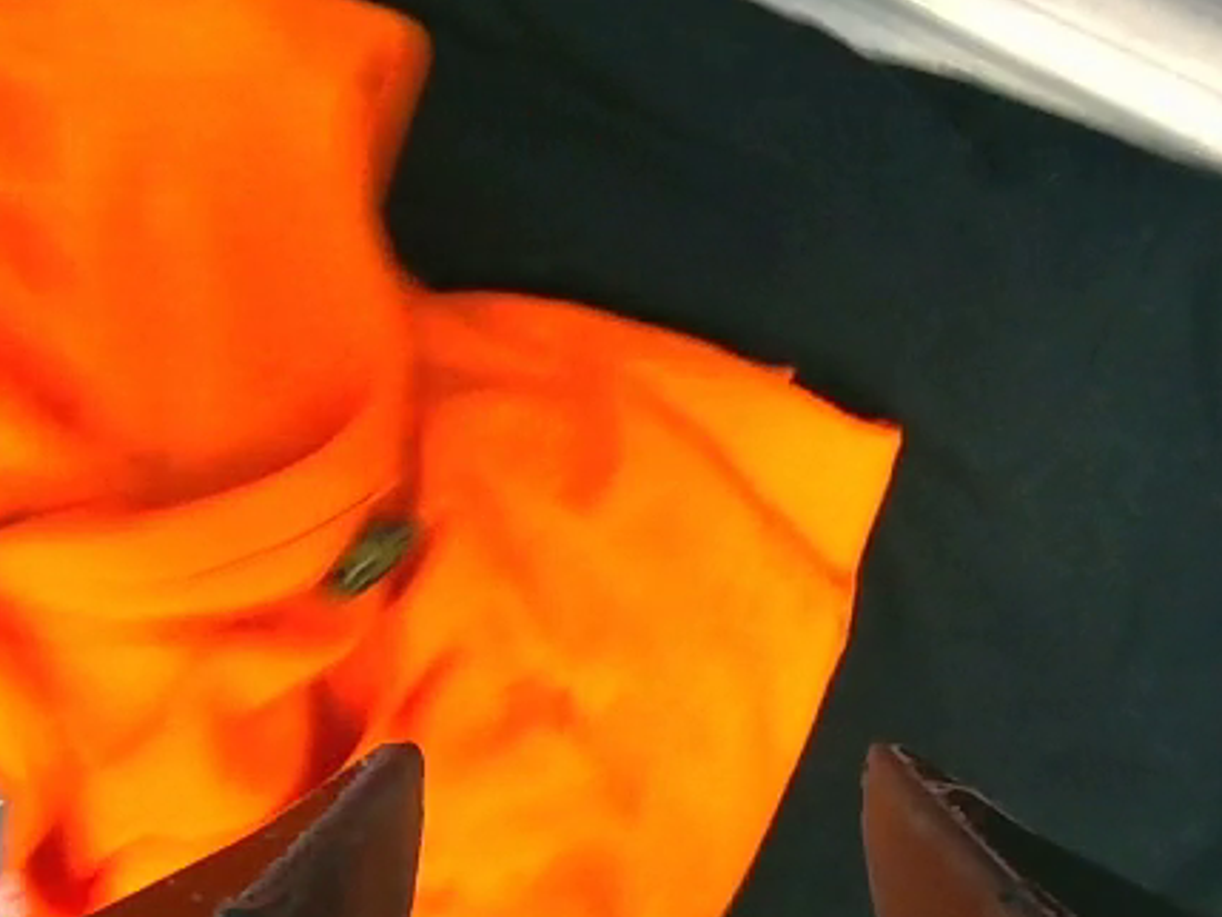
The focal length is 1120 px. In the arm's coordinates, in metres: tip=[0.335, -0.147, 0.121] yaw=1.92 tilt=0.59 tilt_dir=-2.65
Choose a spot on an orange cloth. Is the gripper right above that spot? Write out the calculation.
Orange cloth: pixel (169, 348)
Spot straight below the gripper: (674, 638)
Offset right in the picture: about -0.087 m
Offset up in the picture: about 0.054 m
Picture right, in the arm's axes = (cos(yaw), sin(yaw)) = (cos(1.92), sin(1.92)) = (-0.342, 0.940)
Picture up, in the arm's axes = (-sin(yaw), cos(yaw)) = (-0.940, -0.342)
Move = offset right * picture right + offset up * picture up = -0.087 * (-0.342, 0.940) + 0.054 * (-0.940, -0.342) = (-0.021, -0.100) m
New position = tip + move = (0.335, -0.147) + (-0.021, -0.100) = (0.314, -0.247) m
Length of the move = sqrt((-0.021)^2 + (-0.100)^2) = 0.102 m
Lined up (within 0.02 m)? 0.102 >= 0.02, so no
